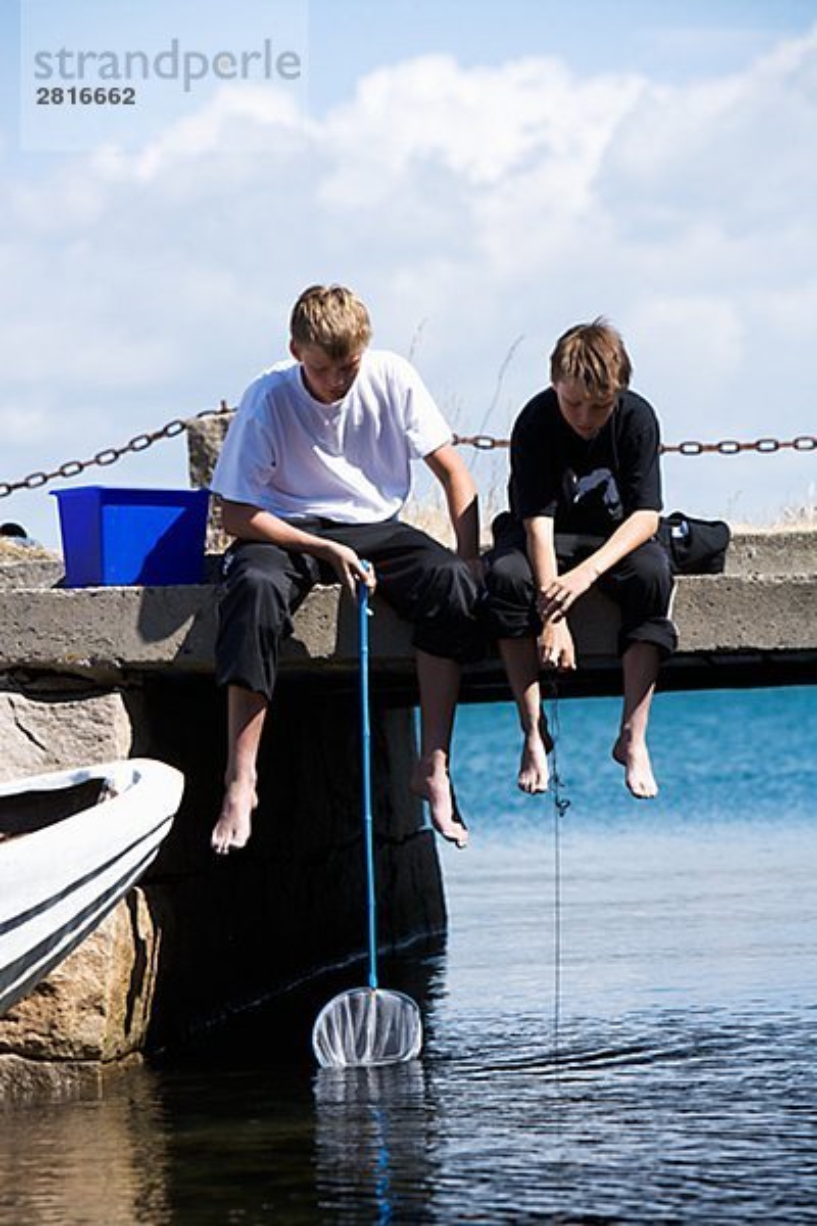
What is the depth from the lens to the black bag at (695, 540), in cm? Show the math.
Edges: (659, 538), (731, 538)
Actual span across the line of sight ≈ 22.3 cm
Span in pixels = 731 - 659 = 72 px
Focal length ≈ 3980 px
Distance = focal length · actual span / span in pixels = 3980 · 22.3 / 72 = 1232.7 cm
